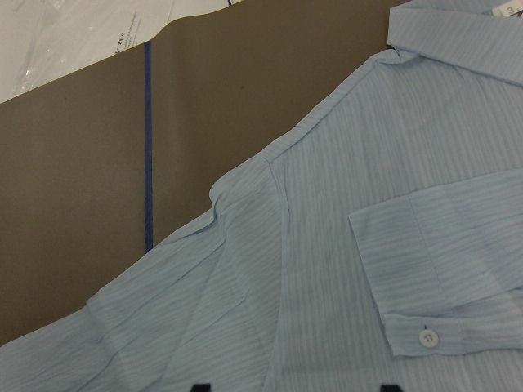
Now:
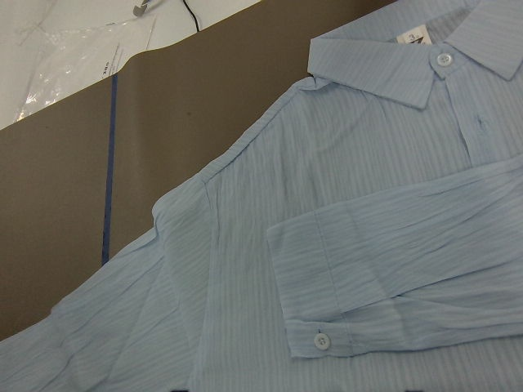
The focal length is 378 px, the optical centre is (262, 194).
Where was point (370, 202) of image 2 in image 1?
[474, 186]
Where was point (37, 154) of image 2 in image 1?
[55, 129]
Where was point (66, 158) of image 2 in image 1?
[93, 133]
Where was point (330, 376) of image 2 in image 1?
[440, 376]
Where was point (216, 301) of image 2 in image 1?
[292, 293]
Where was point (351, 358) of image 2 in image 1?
[464, 357]
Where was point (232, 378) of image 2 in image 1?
[318, 378]
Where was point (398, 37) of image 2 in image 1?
[494, 9]
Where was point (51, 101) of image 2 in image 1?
[57, 75]
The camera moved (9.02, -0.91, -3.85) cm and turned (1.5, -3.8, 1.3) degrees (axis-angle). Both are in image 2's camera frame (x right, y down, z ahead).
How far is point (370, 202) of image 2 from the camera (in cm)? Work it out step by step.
Match in image 1: (474, 186)
Lens distortion: small
Corrected for the turn = (474, 186) rotated by (-1.5, 3.8, -1.3) degrees = (508, 190)
Parallax in x = 508 - 370 = 138 px
Pixels from centre = 508 - 262 = 246 px
Depth = (focal length * move right - pixels from centre * move ahead) / parallax = (378 * 9.02 - 246 * (-3.85)) / 138 = (3409.56 - (-947.1)) / 138 = 4356.66 / 138 = 31.6 cm
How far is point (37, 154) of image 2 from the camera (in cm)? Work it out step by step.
Match in image 1: (55, 129)
Lens distortion: small
Corrected for the turn = (55, 129) rotated by (-1.5, 3.8, -1.3) degrees = (86, 145)
Parallax in x = 86 - 37 = 49 px
Pixels from centre = 86 - 262 = -176 px
Depth = (focal length * move right - pixels from centre * move ahead) / parallax = (378 * 9.02 - (-176) * (-3.85)) / 49 = (3409.56 - 677.6) / 49 = 2731.96 / 49 = 55.8 cm
